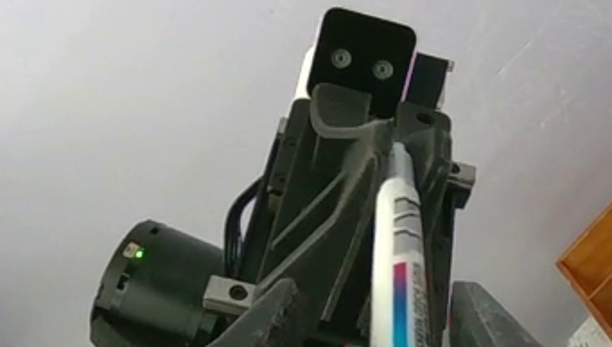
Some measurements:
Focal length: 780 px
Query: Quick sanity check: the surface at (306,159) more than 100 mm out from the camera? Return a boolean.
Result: True
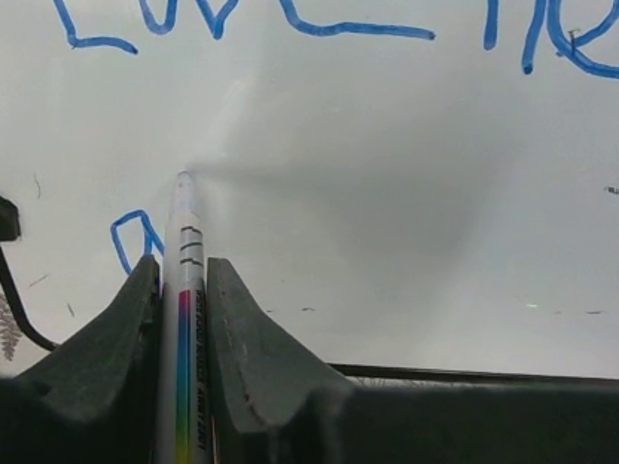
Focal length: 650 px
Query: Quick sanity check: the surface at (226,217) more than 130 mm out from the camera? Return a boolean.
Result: True
